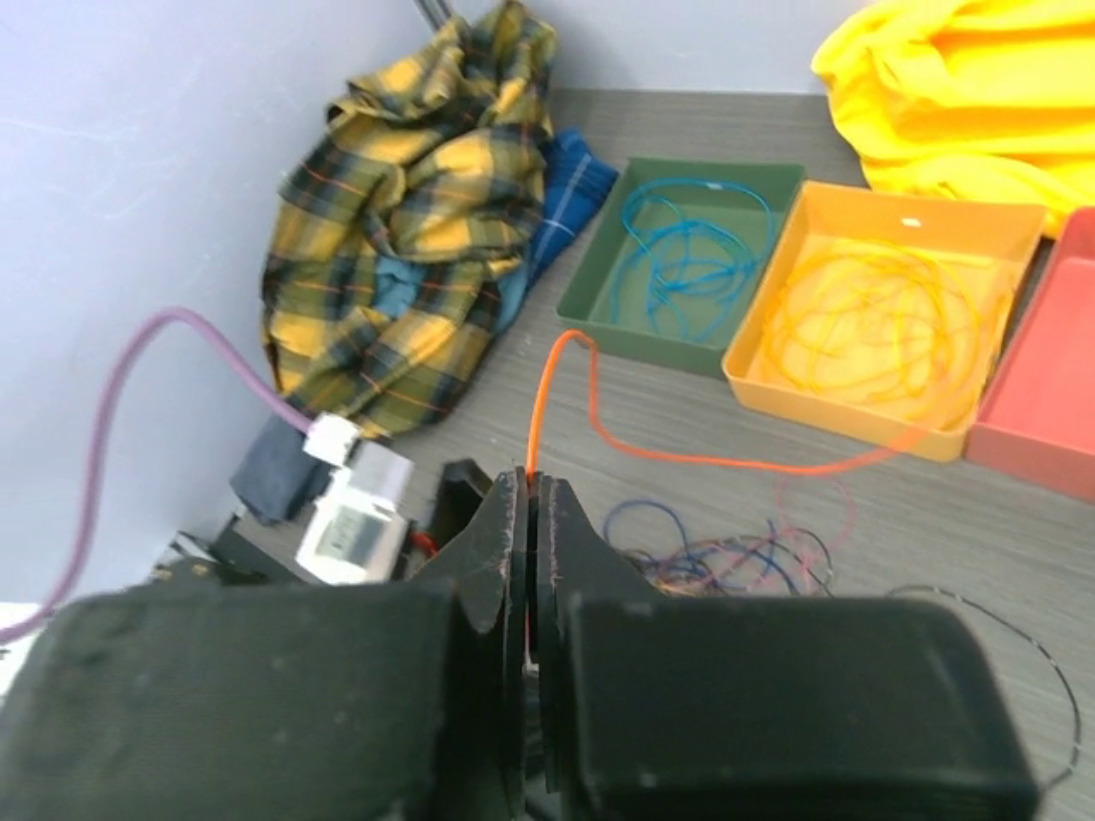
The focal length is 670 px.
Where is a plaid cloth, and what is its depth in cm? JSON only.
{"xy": [423, 171], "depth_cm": 67.8}
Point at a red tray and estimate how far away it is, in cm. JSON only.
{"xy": [1054, 377], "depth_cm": 49.1}
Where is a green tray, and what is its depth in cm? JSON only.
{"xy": [628, 337], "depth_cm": 61.0}
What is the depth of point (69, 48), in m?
0.589
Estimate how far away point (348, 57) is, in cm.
79.9
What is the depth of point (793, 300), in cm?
61.0
